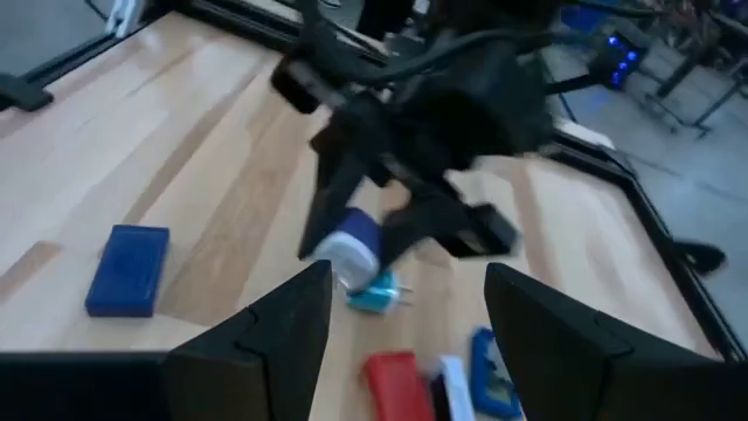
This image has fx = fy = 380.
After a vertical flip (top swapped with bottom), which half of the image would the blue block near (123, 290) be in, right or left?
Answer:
Left.
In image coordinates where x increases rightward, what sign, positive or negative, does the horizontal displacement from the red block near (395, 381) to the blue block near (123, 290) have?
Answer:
Negative.
